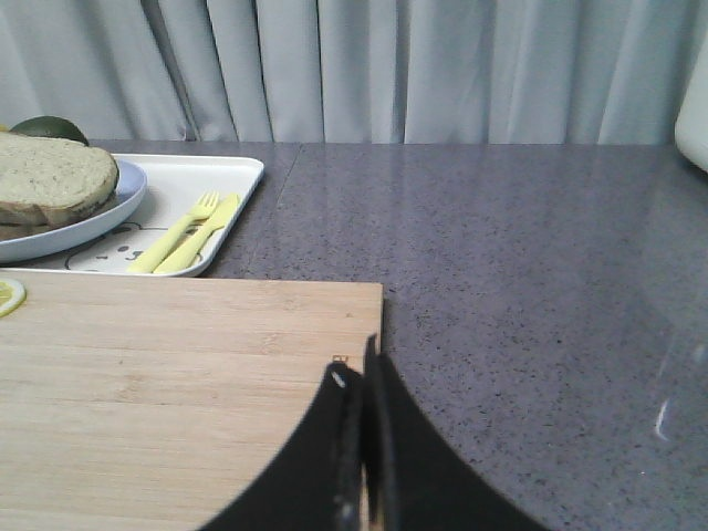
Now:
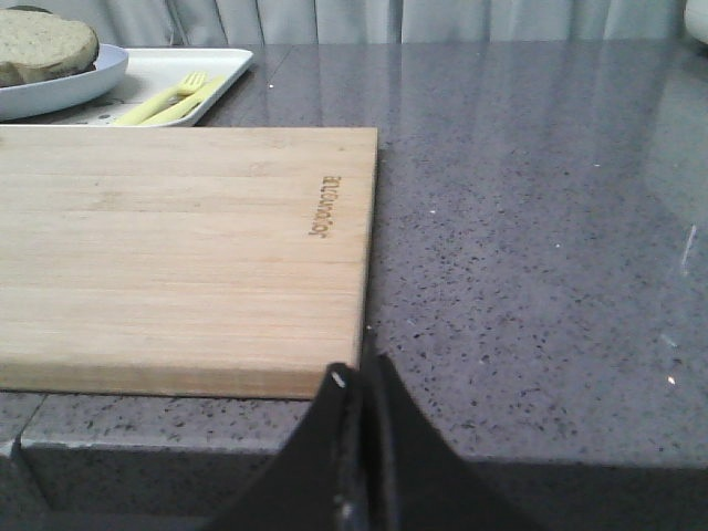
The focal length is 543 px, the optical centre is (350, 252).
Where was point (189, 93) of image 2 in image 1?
[205, 218]
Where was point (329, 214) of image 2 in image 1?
hidden
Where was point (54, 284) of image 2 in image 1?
[87, 509]
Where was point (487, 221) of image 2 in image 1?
[484, 408]
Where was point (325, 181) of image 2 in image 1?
hidden
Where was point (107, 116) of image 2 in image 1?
[126, 249]
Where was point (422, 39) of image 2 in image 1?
[424, 139]
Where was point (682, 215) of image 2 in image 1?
[665, 405]
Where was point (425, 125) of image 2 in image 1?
[426, 266]
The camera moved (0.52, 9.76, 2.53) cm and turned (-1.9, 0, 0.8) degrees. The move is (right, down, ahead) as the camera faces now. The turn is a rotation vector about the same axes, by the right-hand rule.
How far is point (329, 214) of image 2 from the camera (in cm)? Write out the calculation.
In image 1: hidden, so can't triangulate
Depth ≈ 27.7 cm
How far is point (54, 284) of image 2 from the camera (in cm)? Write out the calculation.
In image 1: (87, 509)
Lens distortion: small
With the camera's turn undone = (87, 509) rotated by (1.9, 0, -0.8) degrees = (94, 491)
Shift in y = 491 - 284 = 207 px
Pixels from centre = 491 - 252 = 239 px
Depth = (focal length · move down - pixels from centre · move ahead) / shift = (543 · 9.76 - 239 · 2.53) / 207 = (5299.68 - 604.67) / 207 = 4695.01 / 207 = 22.7 cm
